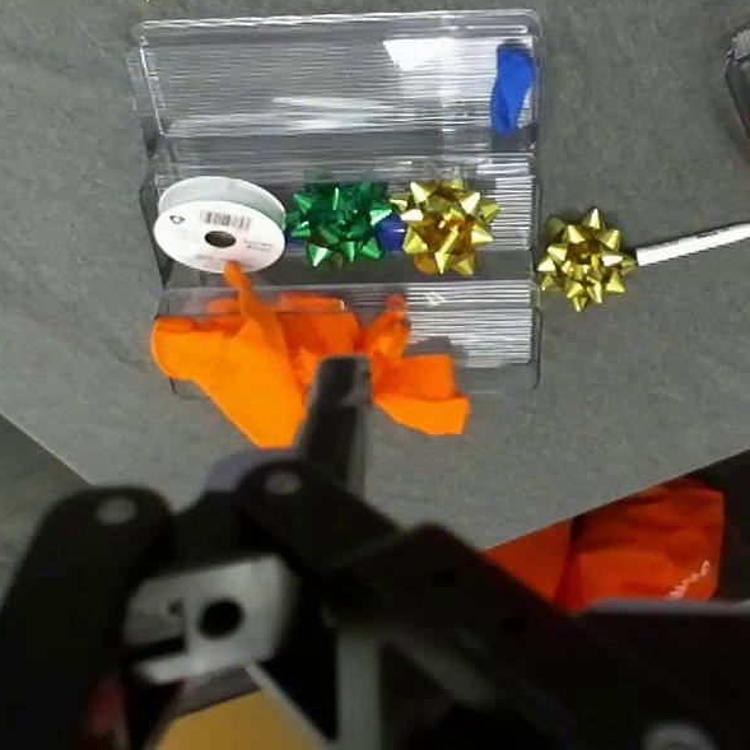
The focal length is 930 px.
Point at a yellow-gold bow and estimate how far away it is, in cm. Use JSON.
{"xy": [445, 224], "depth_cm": 58.9}
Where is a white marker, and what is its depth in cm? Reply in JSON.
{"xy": [695, 242], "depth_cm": 68.3}
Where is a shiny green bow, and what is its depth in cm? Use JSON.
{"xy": [338, 222], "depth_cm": 58.5}
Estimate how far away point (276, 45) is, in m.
0.590
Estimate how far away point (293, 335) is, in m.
0.587
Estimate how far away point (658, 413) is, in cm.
79.9
